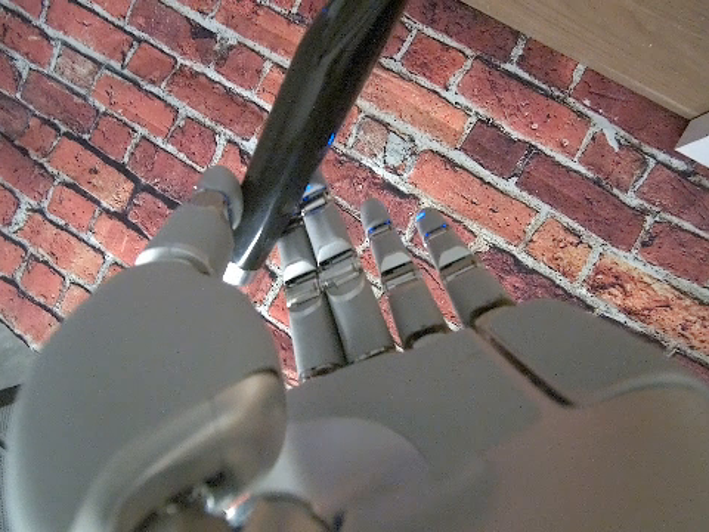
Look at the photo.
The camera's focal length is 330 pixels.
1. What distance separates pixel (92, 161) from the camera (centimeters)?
55.3 cm
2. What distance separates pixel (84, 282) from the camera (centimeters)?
54.6 cm
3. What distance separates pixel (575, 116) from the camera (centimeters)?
51.5 cm
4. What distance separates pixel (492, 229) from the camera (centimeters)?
51.5 cm
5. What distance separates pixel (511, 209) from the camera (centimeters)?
51.5 cm
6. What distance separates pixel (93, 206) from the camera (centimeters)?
54.6 cm
